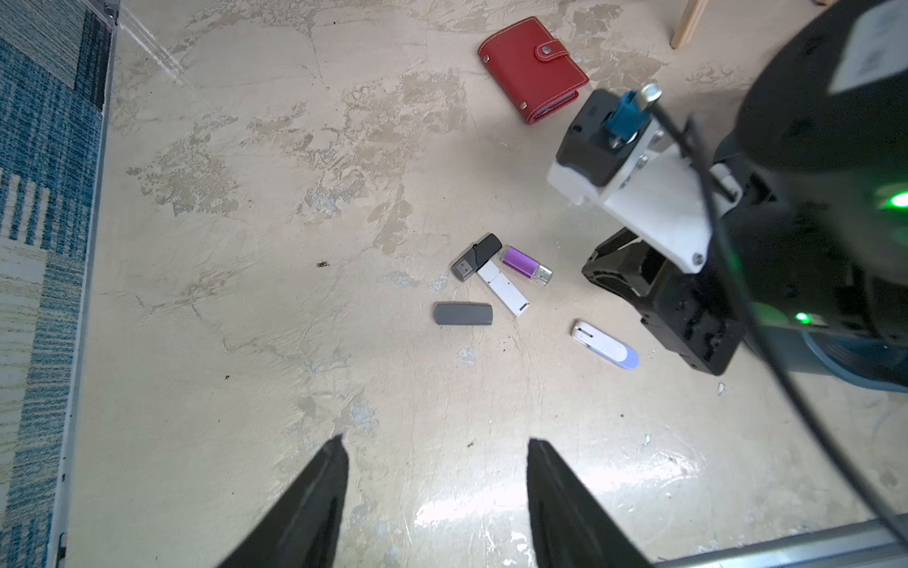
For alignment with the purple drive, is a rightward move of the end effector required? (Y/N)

Y

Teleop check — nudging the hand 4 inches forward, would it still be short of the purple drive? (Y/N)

Y

